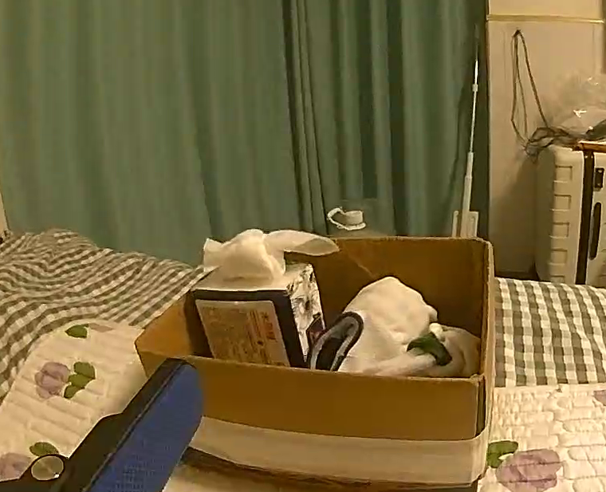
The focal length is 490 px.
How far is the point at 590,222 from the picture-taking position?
1.515m

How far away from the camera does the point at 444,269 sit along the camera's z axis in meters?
0.394

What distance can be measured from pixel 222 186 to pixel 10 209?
2.956 ft

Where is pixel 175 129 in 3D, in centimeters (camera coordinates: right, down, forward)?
(-41.1, -35.4, 148.1)

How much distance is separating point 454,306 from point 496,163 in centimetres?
175.9

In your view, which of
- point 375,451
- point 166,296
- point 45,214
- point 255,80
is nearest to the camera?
point 375,451

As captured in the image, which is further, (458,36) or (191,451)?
(458,36)

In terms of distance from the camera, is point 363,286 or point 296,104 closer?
point 363,286

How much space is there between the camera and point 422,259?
1.309ft

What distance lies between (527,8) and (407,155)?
0.843m

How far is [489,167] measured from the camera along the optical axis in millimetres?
1982

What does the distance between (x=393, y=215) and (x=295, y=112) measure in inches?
25.83

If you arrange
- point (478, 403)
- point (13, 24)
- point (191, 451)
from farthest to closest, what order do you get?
point (13, 24) > point (191, 451) > point (478, 403)

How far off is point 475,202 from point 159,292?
174.8 centimetres

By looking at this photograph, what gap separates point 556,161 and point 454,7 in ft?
2.821

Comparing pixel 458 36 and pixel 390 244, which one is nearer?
pixel 390 244

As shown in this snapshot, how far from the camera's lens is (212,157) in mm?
1681

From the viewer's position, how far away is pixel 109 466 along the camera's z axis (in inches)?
2.92

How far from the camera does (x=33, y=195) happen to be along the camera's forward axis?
100.6 centimetres

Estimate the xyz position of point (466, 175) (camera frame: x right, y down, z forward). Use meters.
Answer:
(0.693, -0.300, 1.998)

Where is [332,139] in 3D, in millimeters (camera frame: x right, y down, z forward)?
(131, -486, 2227)

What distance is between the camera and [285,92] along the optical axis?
7.075 feet

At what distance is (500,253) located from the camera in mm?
2065
